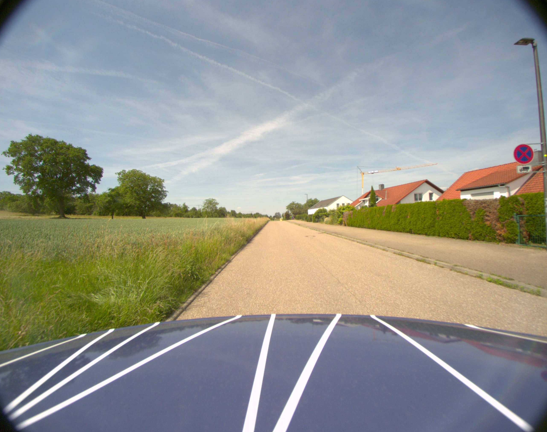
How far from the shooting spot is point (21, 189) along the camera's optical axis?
4361 centimetres

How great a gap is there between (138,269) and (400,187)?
3809 cm

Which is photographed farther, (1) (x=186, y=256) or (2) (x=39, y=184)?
(2) (x=39, y=184)

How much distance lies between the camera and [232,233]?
959 centimetres

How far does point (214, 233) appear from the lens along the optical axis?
8641mm

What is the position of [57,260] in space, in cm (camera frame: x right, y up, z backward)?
(-511, -105, -458)

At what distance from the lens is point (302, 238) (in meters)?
14.1

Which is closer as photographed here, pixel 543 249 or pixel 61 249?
pixel 61 249

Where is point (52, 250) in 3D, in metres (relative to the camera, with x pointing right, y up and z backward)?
(-5.83, -0.92, -5.11)

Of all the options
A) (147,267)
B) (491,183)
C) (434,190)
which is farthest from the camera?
(434,190)

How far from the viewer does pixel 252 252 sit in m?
9.25

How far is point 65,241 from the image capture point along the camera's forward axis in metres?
6.26

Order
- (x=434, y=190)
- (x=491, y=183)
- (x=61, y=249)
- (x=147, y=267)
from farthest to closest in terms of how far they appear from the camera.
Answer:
(x=434, y=190) → (x=491, y=183) → (x=61, y=249) → (x=147, y=267)

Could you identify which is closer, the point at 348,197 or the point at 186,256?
the point at 186,256

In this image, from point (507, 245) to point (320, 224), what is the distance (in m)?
22.6

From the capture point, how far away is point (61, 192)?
158 ft

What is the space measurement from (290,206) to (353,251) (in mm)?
70333

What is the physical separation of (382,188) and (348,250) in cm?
3388

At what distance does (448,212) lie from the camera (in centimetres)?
885

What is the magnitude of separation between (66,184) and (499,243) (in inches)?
2738

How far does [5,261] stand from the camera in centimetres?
408

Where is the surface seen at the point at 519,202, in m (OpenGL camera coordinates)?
(8.41, 0.46, -6.59)

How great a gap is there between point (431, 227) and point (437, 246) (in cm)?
212
